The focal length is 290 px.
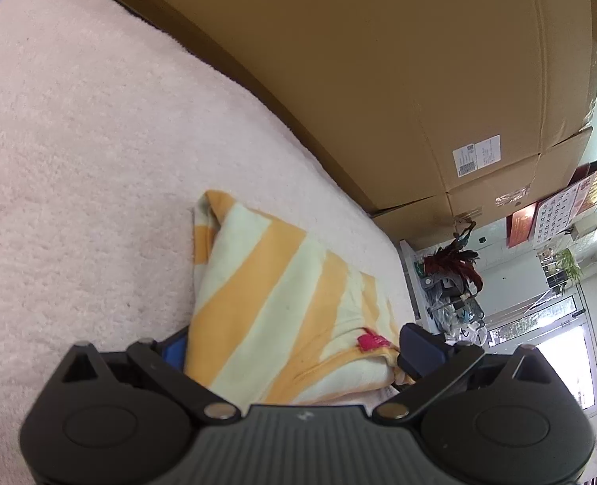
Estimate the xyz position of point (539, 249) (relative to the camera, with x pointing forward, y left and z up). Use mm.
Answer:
(975, -1058, -17)

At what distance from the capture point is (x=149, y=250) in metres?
0.142

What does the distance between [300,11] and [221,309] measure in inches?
10.69

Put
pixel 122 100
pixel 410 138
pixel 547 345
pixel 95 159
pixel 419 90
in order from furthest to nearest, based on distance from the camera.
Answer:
pixel 547 345, pixel 410 138, pixel 419 90, pixel 122 100, pixel 95 159

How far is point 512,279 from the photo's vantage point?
1.024 metres

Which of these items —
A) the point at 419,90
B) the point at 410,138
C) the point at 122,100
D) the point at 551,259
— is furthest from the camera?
the point at 551,259

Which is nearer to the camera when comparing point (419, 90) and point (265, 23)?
point (265, 23)

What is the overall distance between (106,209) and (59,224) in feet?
0.094

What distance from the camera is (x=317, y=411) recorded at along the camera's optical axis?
0.062m

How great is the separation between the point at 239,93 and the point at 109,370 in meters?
0.271

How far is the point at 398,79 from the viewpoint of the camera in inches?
11.64

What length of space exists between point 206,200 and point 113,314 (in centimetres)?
9.2

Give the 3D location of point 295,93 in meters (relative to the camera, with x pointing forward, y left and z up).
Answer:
(0.315, 0.005, 0.176)

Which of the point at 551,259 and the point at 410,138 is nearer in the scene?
the point at 410,138

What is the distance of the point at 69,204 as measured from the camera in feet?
0.356

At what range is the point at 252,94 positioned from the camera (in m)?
0.311

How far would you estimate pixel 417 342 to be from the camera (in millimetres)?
115

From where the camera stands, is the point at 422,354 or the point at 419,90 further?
the point at 419,90

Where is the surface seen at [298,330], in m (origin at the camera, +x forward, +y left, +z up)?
(0.152, 0.000, -0.047)

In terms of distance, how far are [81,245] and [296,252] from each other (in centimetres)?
12.0

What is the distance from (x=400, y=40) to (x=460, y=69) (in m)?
0.092

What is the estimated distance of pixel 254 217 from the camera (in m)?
0.167

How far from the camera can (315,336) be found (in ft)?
0.524
